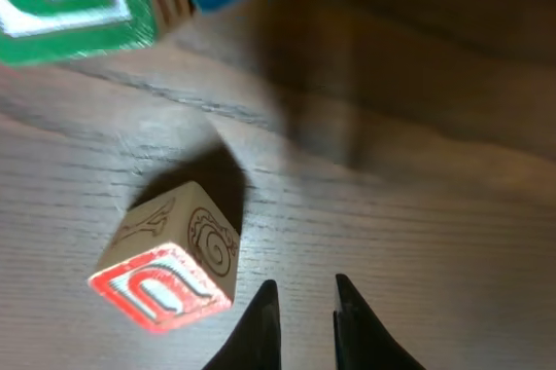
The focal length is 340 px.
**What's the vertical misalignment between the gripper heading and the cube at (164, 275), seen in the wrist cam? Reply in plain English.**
That's 0.9 cm up, gripper frame.

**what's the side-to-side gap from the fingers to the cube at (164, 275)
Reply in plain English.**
It's 3.7 cm left.

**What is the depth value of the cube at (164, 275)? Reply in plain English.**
The depth is 9.3 cm.

